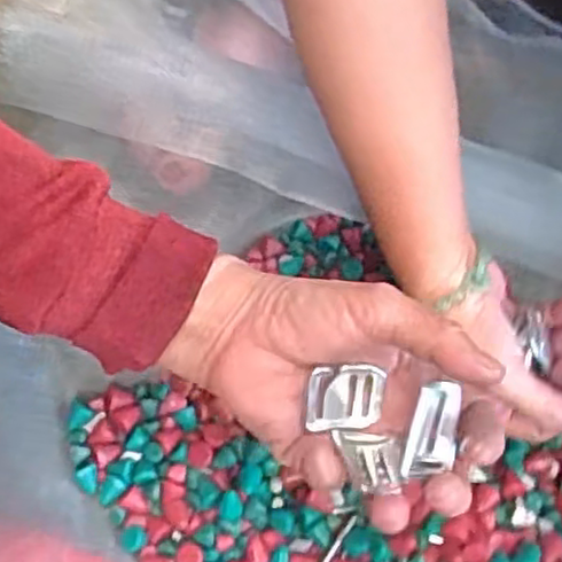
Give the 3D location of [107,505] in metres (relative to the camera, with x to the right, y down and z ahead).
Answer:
(-0.097, 0.125, 0.448)

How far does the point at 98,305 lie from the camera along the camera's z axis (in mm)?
324

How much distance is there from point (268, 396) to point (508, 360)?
0.132m

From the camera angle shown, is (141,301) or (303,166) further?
(303,166)

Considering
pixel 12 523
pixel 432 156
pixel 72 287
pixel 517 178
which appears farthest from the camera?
pixel 517 178

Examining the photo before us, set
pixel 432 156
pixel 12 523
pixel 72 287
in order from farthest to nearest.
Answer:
pixel 12 523 → pixel 432 156 → pixel 72 287

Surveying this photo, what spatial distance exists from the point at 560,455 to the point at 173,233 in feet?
0.871

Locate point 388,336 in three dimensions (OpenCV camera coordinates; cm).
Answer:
(4.2, 2.2, 31.3)

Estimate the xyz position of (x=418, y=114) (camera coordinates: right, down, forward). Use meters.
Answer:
(0.060, -0.073, 0.347)

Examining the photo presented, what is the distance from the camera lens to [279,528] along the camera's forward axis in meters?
0.437

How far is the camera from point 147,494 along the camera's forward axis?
0.450 meters

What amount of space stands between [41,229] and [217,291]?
0.244ft

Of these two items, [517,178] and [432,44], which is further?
[517,178]

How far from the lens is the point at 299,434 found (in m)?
0.335

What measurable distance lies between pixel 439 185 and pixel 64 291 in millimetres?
172

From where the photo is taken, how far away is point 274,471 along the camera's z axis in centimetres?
45.0

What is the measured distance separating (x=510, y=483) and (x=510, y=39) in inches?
9.81

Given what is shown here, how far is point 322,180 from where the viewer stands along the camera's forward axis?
44.1cm

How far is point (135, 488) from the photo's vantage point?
448 mm

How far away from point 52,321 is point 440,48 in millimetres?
201

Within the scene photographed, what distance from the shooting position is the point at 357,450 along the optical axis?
33.5 centimetres

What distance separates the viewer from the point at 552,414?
390mm

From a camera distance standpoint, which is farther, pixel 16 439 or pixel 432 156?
pixel 16 439
